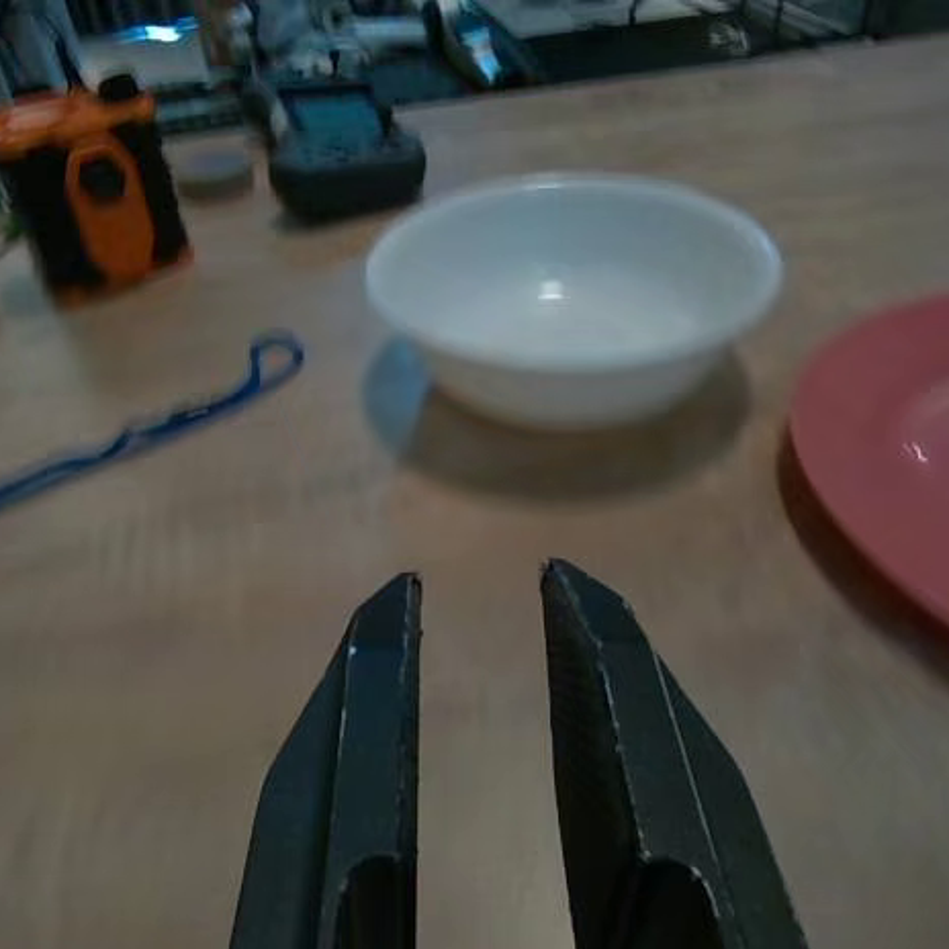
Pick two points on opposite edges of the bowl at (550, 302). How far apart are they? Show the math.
True size ≈ 14.4 cm
Endpoints: (371, 302), (774, 302)
Size in the image = 774 - 371 = 403 px
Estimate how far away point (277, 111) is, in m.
0.55
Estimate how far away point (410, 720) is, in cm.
7.8
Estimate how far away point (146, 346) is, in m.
0.40
